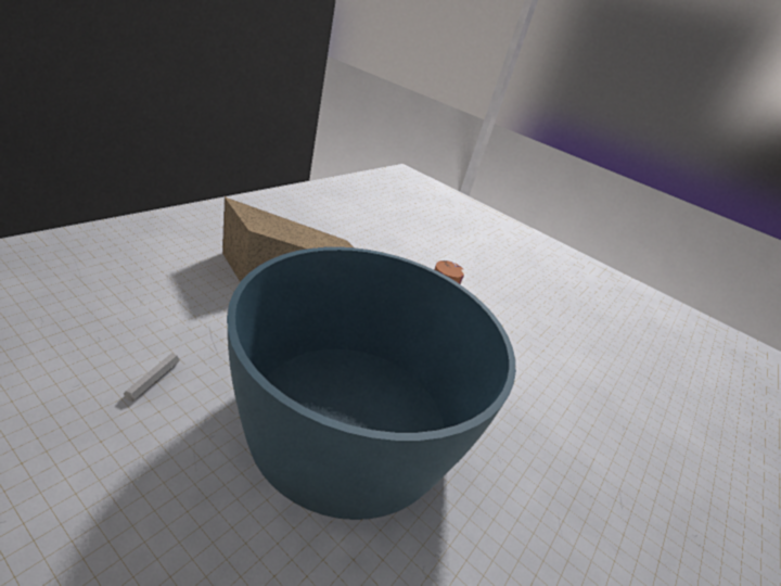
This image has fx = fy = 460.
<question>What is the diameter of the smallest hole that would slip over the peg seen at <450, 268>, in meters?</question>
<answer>About 0.029 meters.</answer>
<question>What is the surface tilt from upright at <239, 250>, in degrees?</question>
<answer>About 0 degrees.</answer>
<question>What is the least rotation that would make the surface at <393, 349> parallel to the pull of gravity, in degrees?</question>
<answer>About 13 degrees.</answer>
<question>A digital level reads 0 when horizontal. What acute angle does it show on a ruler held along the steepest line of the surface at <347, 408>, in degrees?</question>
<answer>About 0 degrees.</answer>
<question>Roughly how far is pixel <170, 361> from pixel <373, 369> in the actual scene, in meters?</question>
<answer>About 0.141 meters.</answer>
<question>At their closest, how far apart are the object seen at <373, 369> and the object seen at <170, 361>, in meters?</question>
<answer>About 0.055 meters.</answer>
